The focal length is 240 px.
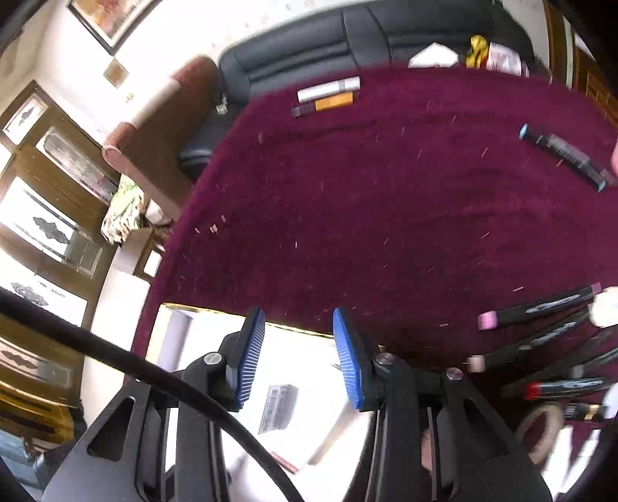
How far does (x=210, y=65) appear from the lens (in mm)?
1062

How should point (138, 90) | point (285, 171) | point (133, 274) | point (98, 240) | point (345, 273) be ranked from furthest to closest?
1. point (98, 240)
2. point (138, 90)
3. point (133, 274)
4. point (285, 171)
5. point (345, 273)

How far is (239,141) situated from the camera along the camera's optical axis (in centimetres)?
41.3

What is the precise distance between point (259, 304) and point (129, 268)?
1.129 meters

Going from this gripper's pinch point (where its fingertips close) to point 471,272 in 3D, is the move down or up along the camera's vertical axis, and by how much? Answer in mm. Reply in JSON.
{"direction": "up", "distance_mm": 23}

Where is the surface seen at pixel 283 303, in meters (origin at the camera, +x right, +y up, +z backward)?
(-0.014, -0.045, -0.226)

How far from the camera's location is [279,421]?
0.544 ft

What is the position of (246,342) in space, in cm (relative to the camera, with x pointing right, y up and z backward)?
(-2.0, -3.4, -9.0)

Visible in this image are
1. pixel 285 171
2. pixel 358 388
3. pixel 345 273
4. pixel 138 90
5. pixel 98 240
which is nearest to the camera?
pixel 358 388

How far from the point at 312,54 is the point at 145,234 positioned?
48.70 inches

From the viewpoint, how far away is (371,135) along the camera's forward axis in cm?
27.8

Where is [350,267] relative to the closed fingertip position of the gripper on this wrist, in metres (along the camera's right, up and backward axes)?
(0.046, 0.026, -0.084)

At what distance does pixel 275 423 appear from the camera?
0.165 metres

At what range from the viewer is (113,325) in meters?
1.733

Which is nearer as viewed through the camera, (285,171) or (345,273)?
(345,273)

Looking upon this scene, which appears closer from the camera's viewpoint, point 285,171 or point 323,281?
point 323,281

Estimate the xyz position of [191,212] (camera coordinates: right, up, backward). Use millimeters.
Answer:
(-178, 74, -370)

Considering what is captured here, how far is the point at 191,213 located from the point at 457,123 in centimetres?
42.4

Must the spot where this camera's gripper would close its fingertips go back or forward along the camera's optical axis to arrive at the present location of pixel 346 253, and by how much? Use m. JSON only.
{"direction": "forward", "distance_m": 0.093}

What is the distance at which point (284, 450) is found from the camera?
0.156 meters

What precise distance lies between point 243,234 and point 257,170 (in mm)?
113

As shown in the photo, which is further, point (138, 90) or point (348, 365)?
point (138, 90)

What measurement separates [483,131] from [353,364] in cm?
32.1

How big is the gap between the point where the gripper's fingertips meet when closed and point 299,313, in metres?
0.087

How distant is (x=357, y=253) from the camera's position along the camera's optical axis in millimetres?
217

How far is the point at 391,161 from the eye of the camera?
245 mm

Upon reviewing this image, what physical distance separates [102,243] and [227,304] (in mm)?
3051
